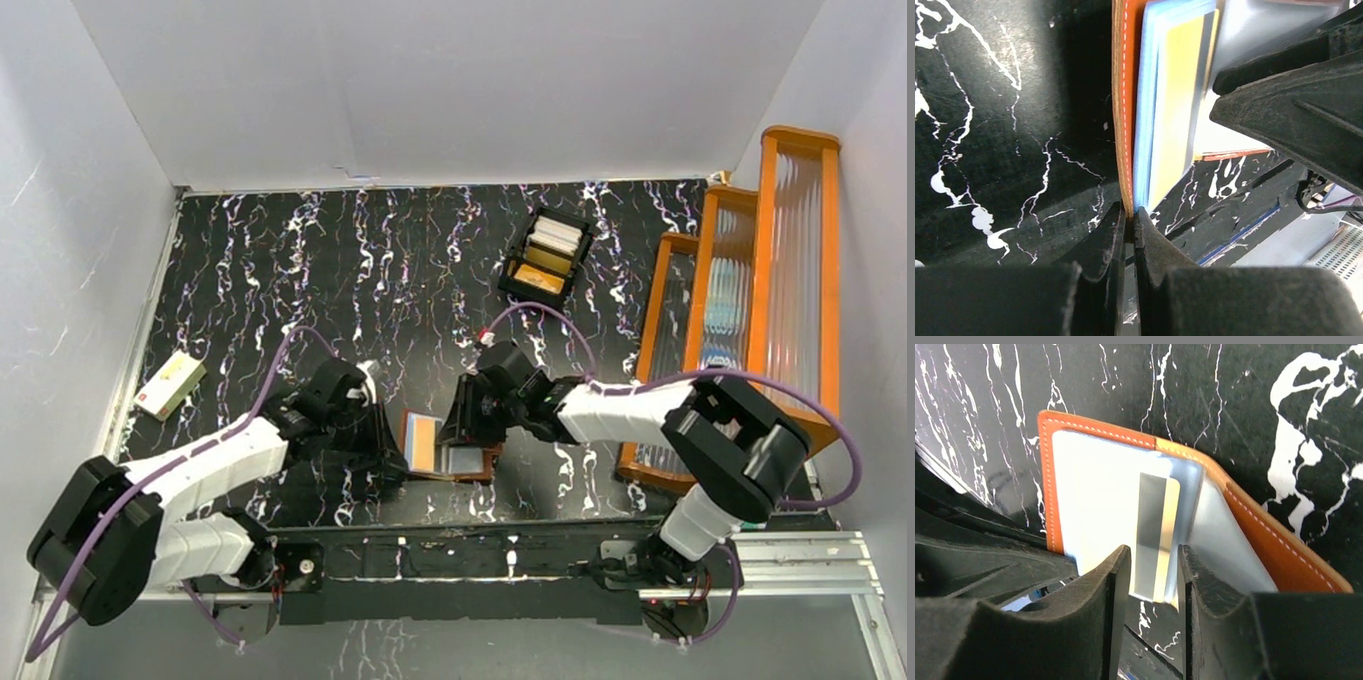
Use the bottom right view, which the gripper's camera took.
To be level with the pale credit card at pixel column 1159, row 518, the gripper must still advance 0.3 inches.
